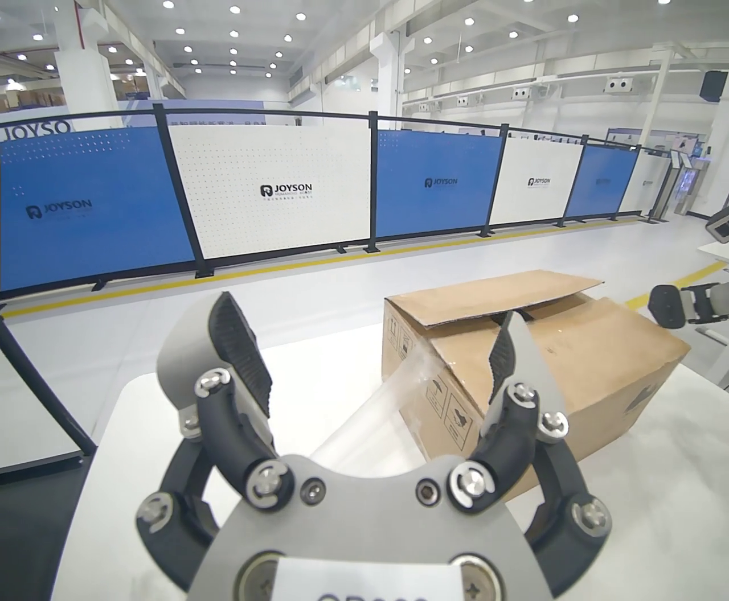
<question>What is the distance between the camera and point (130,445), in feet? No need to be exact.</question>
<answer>1 foot</answer>
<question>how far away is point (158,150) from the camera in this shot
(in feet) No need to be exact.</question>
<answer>6 feet</answer>
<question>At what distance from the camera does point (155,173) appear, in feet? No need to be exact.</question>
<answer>6 feet</answer>
